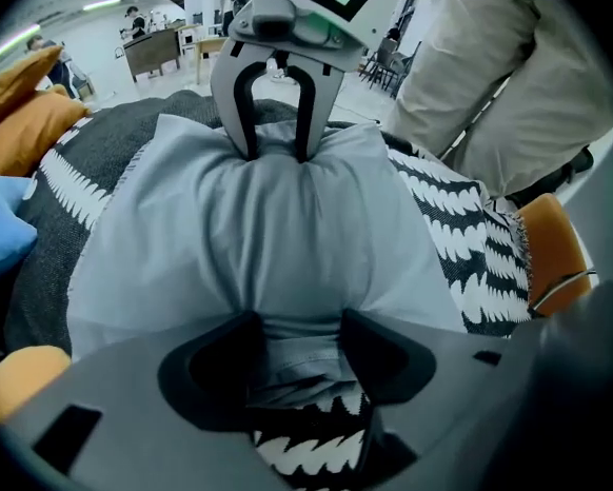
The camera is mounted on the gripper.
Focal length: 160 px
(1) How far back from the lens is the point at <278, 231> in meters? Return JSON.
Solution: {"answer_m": 0.111}
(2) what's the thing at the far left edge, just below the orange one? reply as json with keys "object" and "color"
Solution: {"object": "cushion", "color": "blue"}
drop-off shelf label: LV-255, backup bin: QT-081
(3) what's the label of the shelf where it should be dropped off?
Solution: the drop-off shelf label is LV-255.
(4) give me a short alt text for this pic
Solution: a robot gripper's view of grey fabric being pinched on top of a black and white patterned cover, with a person standing nearby.
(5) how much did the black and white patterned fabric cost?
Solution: can't tell from a photo
